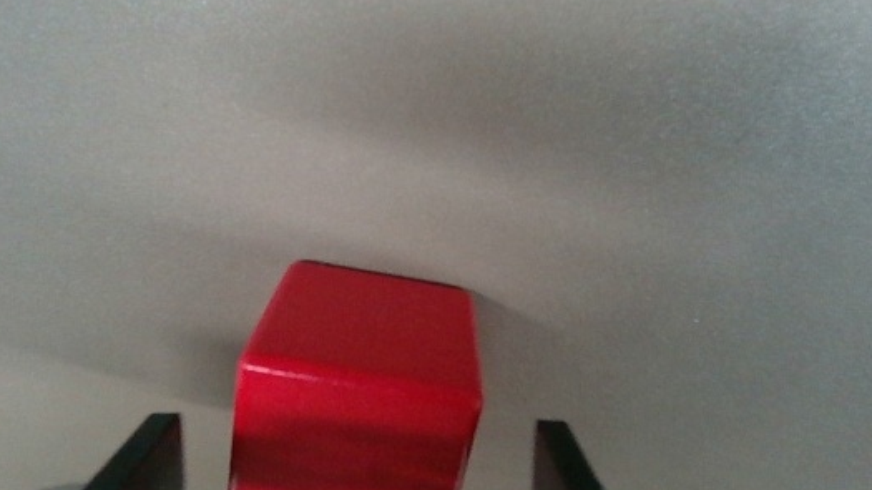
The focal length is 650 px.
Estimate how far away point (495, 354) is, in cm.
17.5
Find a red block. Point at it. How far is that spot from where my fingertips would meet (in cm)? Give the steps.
Where the fingertips would meet: at (358, 463), depth ~ 16.4 cm
Red block: at (356, 416), depth ~ 12.7 cm
Ahead = object depth - fingertip depth = 12.7 - 16.4 = -3.7 cm
Right of the fingertips ~ 0.2 cm
Down from the fingertips ~ -2.4 cm
Straight-line distance = sqrt(ahead**2 + right**2 + down**2) = sqrt((-3.7)**2 + 0.2**2 + (-2.4)**2) = 4.4 cm
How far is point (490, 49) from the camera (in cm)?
14.9
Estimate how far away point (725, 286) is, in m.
0.163
